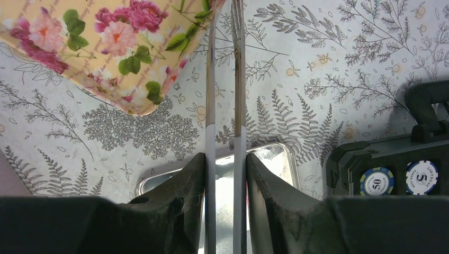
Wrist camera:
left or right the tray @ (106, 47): left
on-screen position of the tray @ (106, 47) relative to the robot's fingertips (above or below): above
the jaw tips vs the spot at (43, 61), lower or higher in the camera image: lower
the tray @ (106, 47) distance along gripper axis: 125 millimeters
